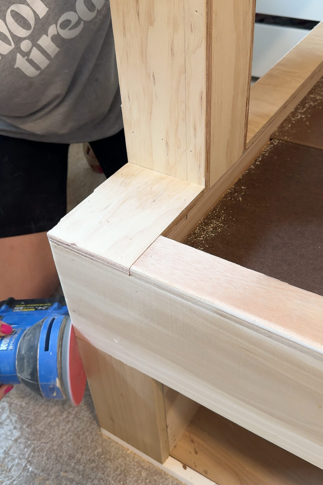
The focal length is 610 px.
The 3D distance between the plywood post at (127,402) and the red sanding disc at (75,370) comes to 9 centimeters.
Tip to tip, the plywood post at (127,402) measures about 22 centimeters.
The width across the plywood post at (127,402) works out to 11 centimeters.
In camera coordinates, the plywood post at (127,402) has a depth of 91 centimeters.
